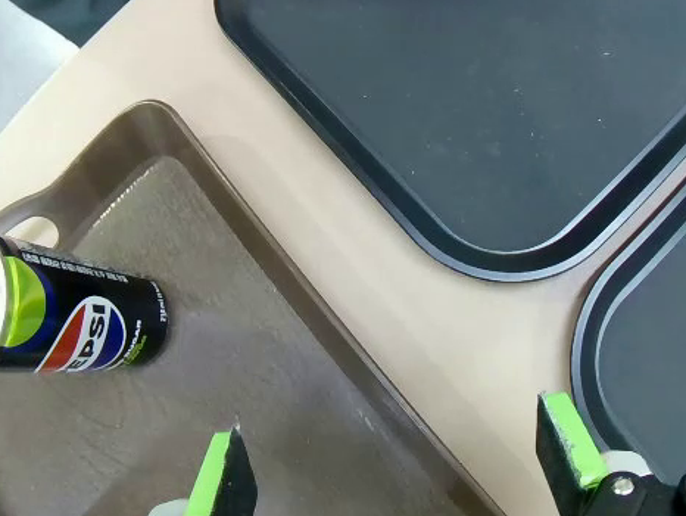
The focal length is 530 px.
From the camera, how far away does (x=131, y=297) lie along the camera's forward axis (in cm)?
22.5

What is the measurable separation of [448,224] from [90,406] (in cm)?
21.4

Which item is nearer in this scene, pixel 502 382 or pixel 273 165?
pixel 502 382

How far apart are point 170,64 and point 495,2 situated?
0.184m

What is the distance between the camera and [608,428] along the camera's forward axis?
0.214 metres

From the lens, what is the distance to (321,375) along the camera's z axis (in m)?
0.244

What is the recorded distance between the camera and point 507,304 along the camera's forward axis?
232mm

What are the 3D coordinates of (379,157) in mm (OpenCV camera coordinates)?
(17, -48, 252)

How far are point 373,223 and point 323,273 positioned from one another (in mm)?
33

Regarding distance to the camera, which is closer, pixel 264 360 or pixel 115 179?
pixel 264 360

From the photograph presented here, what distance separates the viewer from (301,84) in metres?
0.264

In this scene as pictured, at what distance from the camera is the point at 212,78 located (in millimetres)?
276

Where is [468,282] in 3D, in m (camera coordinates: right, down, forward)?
(0.057, 0.011, 0.237)

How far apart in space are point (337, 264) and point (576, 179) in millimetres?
120

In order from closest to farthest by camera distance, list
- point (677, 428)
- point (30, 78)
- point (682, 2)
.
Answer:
point (677, 428) → point (682, 2) → point (30, 78)

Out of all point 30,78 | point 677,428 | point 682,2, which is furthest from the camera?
point 30,78

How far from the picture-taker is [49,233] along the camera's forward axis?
282 mm

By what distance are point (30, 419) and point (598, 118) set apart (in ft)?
1.172

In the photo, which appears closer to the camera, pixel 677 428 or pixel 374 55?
pixel 677 428

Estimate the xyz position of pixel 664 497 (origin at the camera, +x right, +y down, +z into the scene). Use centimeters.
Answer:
(6.2, 4.6, 8.2)

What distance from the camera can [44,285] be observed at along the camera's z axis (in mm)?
171

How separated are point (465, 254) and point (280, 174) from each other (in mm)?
98

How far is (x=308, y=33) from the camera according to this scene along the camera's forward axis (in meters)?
0.268
